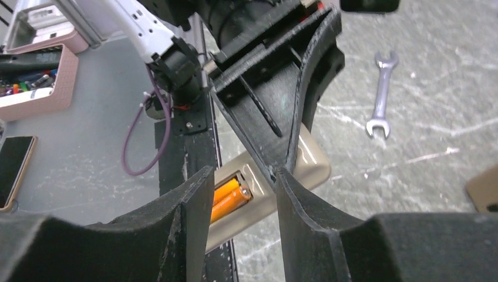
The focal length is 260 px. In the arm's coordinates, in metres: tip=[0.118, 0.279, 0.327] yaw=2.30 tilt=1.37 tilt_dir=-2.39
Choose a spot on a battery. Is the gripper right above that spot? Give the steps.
Battery: pixel (239, 197)
Spot straight below the gripper: (250, 187)
Error right in the image ≈ -0.007 m
Error up in the image ≈ -0.007 m
Image right, in the arm's axes = (cos(yaw), sin(yaw)) = (cos(2.30), sin(2.30)) = (-0.666, 0.746)
Image up, in the arm's axes = (-sin(yaw), cos(yaw)) = (-0.746, -0.666)
Move = error right × image right + error up × image up = -0.007 × (-0.666, 0.746) + (-0.007) × (-0.746, -0.666) = (0.010, -0.001) m
Goal = tip + move = (0.118, 0.279) + (0.010, -0.001) = (0.128, 0.278) m
Length of the move = √(0.010² + (-0.001)²) = 0.010 m
Lined up (within 0.02 m)? 0.010 < 0.02, so yes
